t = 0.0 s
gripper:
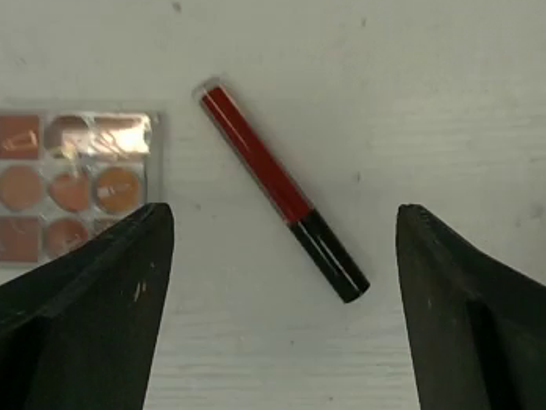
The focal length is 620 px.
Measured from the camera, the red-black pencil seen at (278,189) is 24.5 centimeters away.
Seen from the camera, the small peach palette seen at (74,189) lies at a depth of 25.7 centimeters.
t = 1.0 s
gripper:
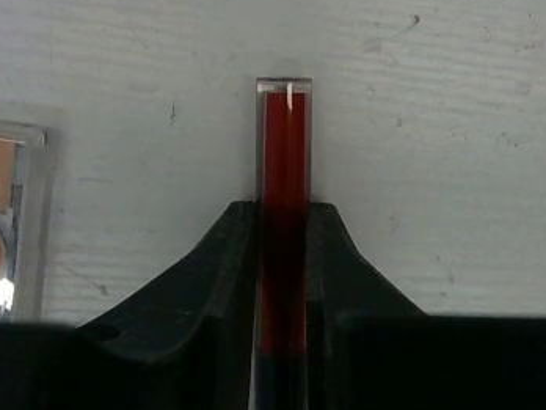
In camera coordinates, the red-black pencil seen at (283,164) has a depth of 13.9 centimeters.
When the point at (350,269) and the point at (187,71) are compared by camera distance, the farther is the point at (187,71).
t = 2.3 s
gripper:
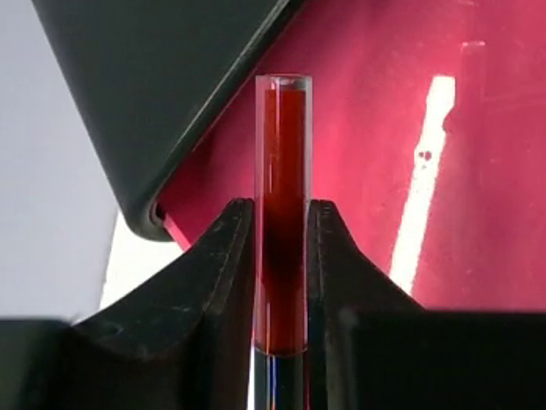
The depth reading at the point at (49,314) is 54.7 centimeters.
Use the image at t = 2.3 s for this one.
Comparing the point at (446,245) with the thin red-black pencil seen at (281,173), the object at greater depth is the point at (446,245).
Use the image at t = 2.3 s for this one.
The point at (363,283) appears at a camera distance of 9.3 centimeters.
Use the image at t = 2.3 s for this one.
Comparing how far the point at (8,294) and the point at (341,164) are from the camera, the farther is the point at (8,294).
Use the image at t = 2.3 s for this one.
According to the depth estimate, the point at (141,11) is 20.1 centimeters from the camera.
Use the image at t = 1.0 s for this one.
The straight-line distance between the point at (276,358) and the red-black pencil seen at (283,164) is 4.5 centimeters.
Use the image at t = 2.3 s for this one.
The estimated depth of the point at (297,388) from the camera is 13.7 centimeters.
